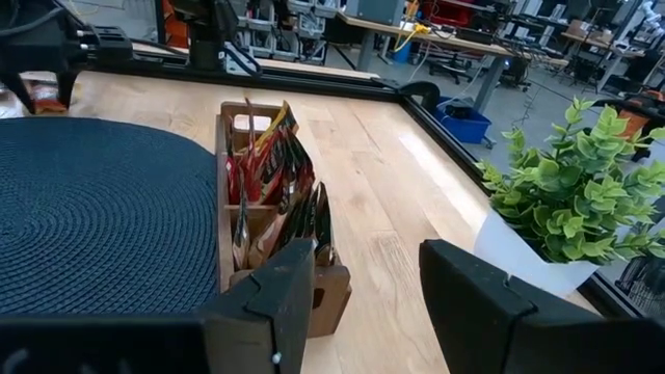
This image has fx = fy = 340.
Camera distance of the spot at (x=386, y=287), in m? 0.277m.
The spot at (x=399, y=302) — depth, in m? 0.267m.
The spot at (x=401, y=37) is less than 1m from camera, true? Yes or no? No.
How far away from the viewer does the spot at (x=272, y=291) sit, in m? 0.067m.
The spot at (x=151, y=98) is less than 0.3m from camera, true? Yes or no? No.
